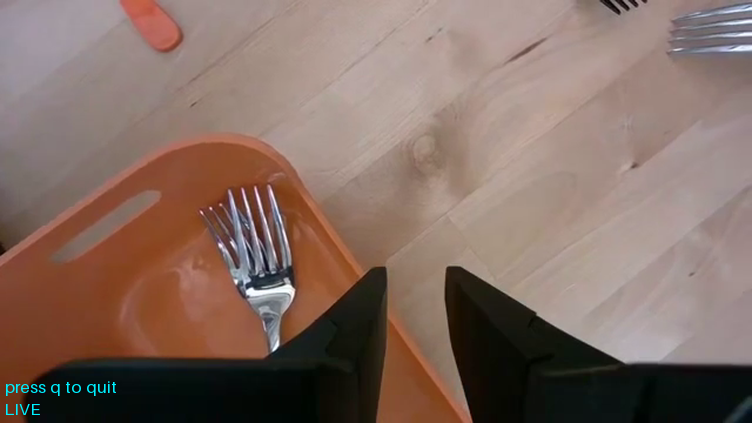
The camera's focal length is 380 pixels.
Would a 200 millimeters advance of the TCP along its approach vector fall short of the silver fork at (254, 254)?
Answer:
No.
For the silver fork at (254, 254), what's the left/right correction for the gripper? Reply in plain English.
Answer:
Roughly 75 millimeters left.
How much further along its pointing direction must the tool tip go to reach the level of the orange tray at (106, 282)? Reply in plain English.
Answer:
Approximately 63 millimeters.
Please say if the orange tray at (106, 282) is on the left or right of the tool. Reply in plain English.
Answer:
Left.
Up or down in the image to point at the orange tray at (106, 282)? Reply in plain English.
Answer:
Down from the camera's view.
